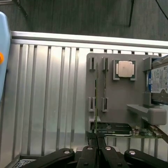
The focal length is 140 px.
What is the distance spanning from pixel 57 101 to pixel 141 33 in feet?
3.88

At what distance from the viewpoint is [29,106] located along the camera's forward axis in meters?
0.39

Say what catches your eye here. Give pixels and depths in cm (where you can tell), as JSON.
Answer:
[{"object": "holder", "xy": [124, 115], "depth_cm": 37.7}, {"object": "ram", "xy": [96, 105]}]

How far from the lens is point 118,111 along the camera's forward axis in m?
0.38

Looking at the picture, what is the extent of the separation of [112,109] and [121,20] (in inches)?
44.69

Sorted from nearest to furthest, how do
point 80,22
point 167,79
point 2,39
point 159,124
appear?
point 159,124 → point 167,79 → point 2,39 → point 80,22

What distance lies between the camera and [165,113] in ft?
0.79

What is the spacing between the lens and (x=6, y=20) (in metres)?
0.37

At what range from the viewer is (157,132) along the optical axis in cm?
30.7

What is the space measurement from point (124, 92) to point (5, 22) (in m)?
0.37

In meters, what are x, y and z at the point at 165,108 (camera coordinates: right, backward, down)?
(0.235, -0.386, 0.070)

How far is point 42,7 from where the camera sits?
1259 mm

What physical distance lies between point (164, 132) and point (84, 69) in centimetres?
24.9

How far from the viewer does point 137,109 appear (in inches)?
12.25

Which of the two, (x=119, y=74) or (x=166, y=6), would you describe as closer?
(x=119, y=74)

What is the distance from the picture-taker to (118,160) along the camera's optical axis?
0.284 ft

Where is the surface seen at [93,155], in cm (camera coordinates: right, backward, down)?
(0.6, -9.5, 5.0)
